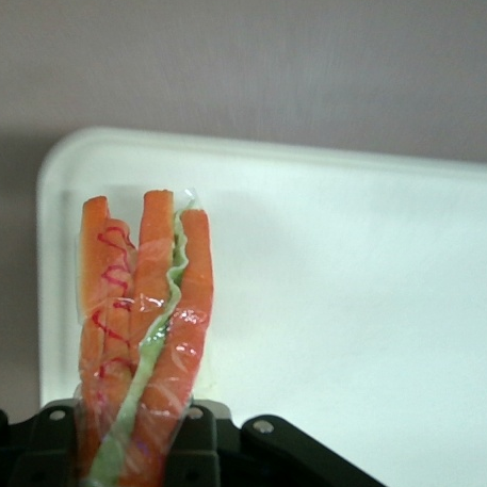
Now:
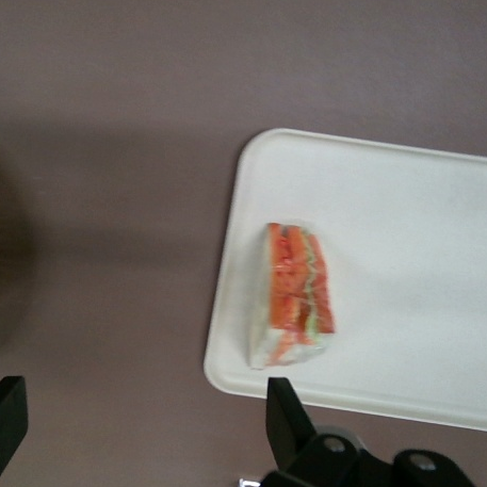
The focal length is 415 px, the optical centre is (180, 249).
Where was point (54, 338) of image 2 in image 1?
out of view
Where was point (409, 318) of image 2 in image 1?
[332, 403]
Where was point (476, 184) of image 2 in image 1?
[401, 215]
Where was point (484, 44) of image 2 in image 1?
[390, 12]
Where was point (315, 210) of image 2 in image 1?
hidden
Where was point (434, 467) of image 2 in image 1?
on the gripper
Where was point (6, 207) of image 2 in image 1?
out of view
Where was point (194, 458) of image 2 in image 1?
out of view
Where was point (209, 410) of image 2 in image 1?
out of view
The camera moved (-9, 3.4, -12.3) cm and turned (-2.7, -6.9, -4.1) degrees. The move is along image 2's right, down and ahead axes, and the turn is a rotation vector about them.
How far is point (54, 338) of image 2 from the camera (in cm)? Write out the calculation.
In image 1: out of view, so can't triangulate
Depth by eye ≈ 43.2 cm
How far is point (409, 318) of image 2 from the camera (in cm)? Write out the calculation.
In image 1: (332, 403)
Lens distortion: small
Corrected for the turn = (332, 403) rotated by (2.7, 6.9, 4.1) degrees = (377, 401)
Parallax in y = 401 - 318 = 83 px
Pixels from centre = 401 - 249 = 152 px
Depth = (focal length · move down - pixels from centre · move ahead) / parallax = (415 · 3.4 - 152 · (-12.3)) / 83 = (1411 - (-1869.6)) / 83 = 3280.6 / 83 = 39.5 cm
